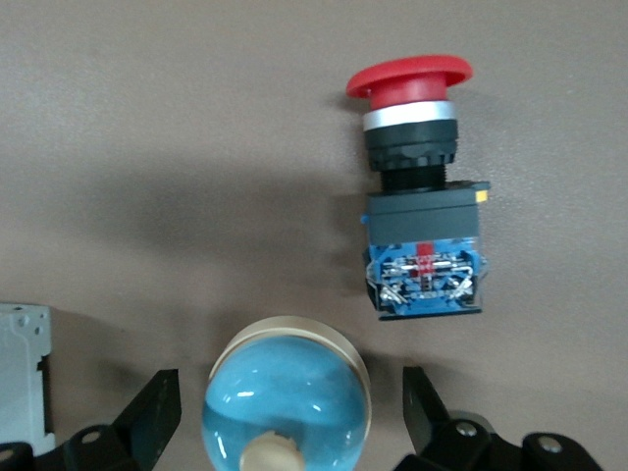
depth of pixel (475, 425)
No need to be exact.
approximately 104mm
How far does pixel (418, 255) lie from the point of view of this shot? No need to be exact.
approximately 115mm
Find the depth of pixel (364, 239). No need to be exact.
approximately 145mm
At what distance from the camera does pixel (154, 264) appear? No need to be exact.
approximately 151mm
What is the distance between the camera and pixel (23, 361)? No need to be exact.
approximately 145mm
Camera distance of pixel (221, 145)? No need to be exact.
approximately 144mm
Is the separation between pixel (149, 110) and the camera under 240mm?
yes
